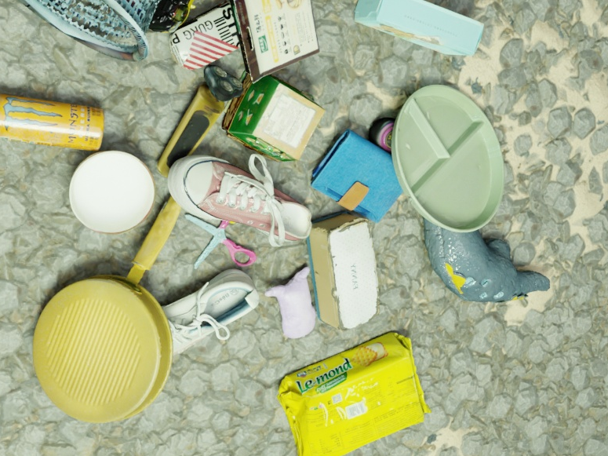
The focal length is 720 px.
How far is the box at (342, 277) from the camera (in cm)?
110.0
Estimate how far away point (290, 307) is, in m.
1.09
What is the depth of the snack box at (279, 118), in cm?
99.9
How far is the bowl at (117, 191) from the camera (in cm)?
97.2
